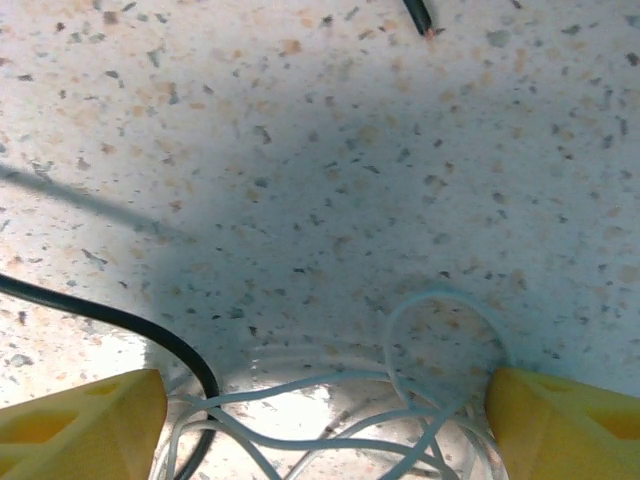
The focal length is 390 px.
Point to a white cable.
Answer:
(395,375)

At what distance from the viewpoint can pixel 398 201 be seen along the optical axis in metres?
0.087

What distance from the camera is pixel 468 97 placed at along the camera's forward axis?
8.2cm

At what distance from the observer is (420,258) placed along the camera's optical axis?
0.291 ft

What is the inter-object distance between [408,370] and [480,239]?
35mm

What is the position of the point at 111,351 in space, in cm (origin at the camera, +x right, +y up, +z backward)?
(-5.3, -2.7, -9.8)

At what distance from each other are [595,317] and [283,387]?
7.5 cm

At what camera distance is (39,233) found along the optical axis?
0.309ft

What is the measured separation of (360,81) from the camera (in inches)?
3.28

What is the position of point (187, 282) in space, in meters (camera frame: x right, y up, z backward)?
(-0.032, -0.009, -0.094)

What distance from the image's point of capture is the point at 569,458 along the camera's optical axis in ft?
0.214

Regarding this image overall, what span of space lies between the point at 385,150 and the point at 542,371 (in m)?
0.063

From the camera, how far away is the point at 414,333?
0.092 m

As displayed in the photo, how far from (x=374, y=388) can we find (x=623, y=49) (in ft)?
0.296

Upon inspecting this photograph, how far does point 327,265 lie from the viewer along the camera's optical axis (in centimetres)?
9.0
